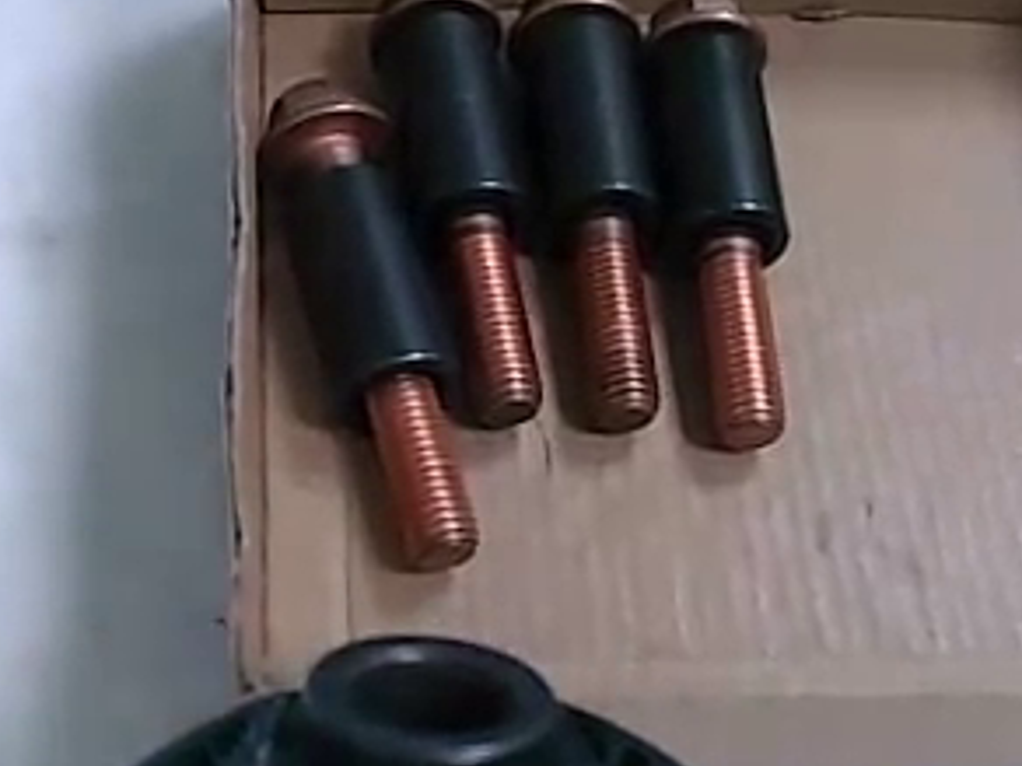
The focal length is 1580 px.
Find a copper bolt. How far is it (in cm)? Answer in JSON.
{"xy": [733, 278], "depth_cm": 22.2}
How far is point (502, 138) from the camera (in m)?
0.225
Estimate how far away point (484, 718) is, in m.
0.126
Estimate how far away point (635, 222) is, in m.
0.226
